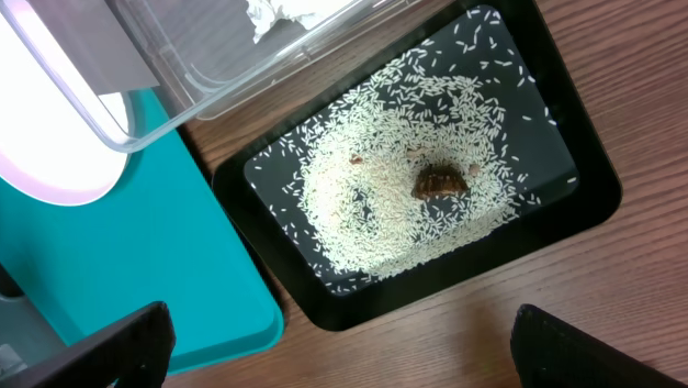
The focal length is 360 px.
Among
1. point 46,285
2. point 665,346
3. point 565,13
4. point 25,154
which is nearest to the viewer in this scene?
point 565,13

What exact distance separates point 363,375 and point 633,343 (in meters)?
0.264

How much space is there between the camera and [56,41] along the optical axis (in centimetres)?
21.8

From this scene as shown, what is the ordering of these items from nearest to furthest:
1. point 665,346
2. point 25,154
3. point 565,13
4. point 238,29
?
1. point 565,13
2. point 238,29
3. point 665,346
4. point 25,154

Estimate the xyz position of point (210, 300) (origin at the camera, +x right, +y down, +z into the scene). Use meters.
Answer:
(-0.149, 0.119, 0.395)

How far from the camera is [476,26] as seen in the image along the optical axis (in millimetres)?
256

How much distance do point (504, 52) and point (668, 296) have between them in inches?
10.06

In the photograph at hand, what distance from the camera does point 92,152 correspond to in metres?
0.344

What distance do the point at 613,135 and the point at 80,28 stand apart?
392mm

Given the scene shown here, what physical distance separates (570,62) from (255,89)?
0.800 feet

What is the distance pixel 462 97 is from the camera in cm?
27.5

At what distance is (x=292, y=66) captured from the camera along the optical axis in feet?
0.950

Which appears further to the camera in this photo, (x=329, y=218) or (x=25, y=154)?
(x=25, y=154)

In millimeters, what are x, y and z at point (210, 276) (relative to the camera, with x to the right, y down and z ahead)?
(-145, 89, 383)

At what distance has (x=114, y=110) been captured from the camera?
23.3cm

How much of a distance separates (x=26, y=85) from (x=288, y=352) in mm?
379

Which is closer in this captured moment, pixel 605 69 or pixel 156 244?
pixel 605 69

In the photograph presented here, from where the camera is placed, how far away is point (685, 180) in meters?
0.272

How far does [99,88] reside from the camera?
229 millimetres

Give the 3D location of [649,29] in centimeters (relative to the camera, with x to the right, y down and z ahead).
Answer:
(20.8, -11.2, 24.2)

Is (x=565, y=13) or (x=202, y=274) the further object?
(x=202, y=274)

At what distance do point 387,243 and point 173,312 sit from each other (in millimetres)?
268

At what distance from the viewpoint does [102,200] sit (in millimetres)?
370
